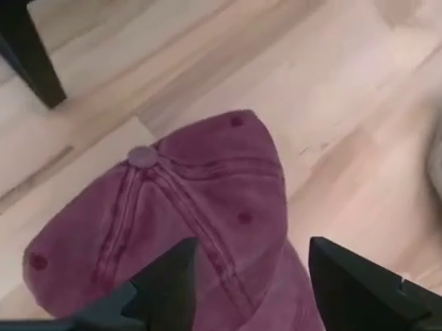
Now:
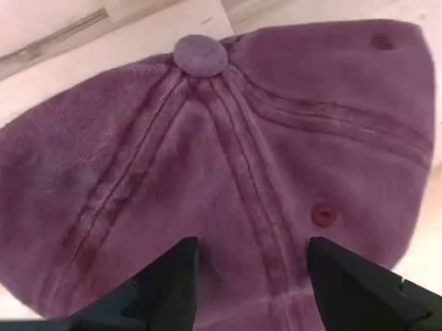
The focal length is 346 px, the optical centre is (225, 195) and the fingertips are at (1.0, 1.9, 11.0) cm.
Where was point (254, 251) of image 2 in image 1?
[201, 251]
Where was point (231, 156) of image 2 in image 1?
[175, 204]
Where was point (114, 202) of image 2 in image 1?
[117, 248]
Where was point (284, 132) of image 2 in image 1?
[206, 182]
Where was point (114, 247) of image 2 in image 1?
[122, 276]
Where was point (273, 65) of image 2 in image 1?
[185, 150]
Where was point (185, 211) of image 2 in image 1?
[157, 241]
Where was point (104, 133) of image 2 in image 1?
[103, 213]
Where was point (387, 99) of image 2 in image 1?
[251, 149]
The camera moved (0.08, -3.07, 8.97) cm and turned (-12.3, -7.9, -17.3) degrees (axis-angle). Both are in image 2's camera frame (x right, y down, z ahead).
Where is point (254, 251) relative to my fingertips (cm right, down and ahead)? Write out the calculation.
Same point in image 1: (201, 251)
Lens distortion: small
Corrected for the turn = (201, 251) rotated by (12.3, 7.9, 17.3) degrees = (244, 175)
Shift in y = 175 - 251 = -76 px
Pixels from centre = 175 - 195 = -20 px
Depth = (focal length * move down - pixels from centre * move ahead) / shift = (346 * (-3.07) - (-20) * 8.97) / (-76) = (-1062.22 - (-179.4)) / (-76) = -882.82 / (-76) = 11.6 cm
Right of the camera = (x - centre x) * depth / focal length = (254 - 225) * 11.6 / 346 = 1.0 cm
Down from the camera = (y - centre y) * depth / focal length = (251 - 195) * 11.6 / 346 = 1.9 cm
From the fingertips = (right, down, depth) - fingertips = (1.0, 1.9, 11.6) - (1.0, 1.9, 11.0) = (0.0, 0.0, 0.6) cm
Between the fingers? maybe
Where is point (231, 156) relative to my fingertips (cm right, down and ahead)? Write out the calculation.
Same point in image 1: (175, 204)
Lens distortion: small
Corrected for the turn = (175, 204) rotated by (12.3, 7.9, 17.3) degrees = (233, 122)
Shift in y = 122 - 156 = -34 px
Pixels from centre = 122 - 195 = -73 px
Depth = (focal length * move down - pixels from centre * move ahead) / shift = (346 * (-3.07) - (-73) * 8.97) / (-34) = (-1062.22 - (-654.81)) / (-34) = -407.41 / (-34) = 12.0 cm
Right of the camera = (x - centre x) * depth / focal length = (231 - 225) * 12.0 / 346 = 0.2 cm
Down from the camera = (y - centre y) * depth / focal length = (156 - 195) * 12.0 / 346 = -1.4 cm
From the fingertips = (right, down, depth) - fingertips = (0.2, -1.4, 12.0) - (1.0, 1.9, 11.0) = (-0.8, -3.3, 1.0) cm
Between the fingers? no
